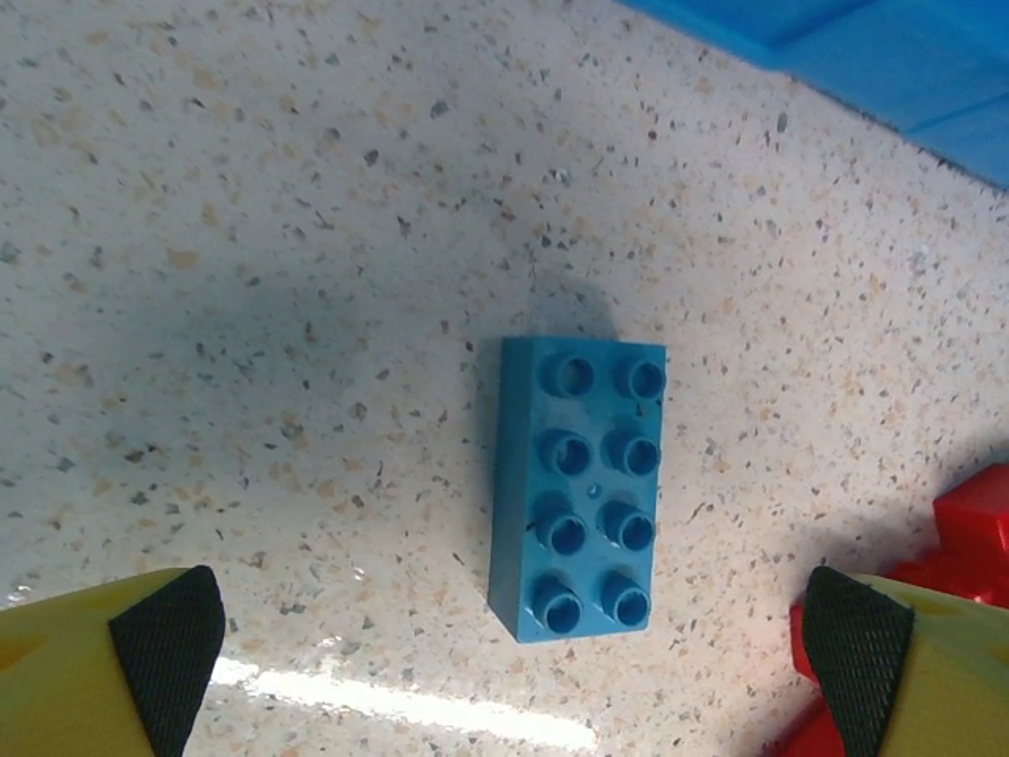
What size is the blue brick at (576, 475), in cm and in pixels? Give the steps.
Actual size ≈ 6.1 cm
Edge pixels: (567, 637), (585, 340)
Size in pixels = √((585 - 567)² + (637 - 340)²) = 298 px
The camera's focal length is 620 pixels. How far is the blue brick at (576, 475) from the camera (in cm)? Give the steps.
Depth = focal length × actual size / size in pixels = 620 × 6.1 / 298 = 12.7 cm
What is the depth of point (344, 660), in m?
0.133
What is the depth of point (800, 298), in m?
0.170
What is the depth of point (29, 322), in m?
0.111
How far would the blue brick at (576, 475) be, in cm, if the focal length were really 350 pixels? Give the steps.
Depth = focal length × actual size / size in pixels = 350 × 6.1 / 298 = 7.2 cm
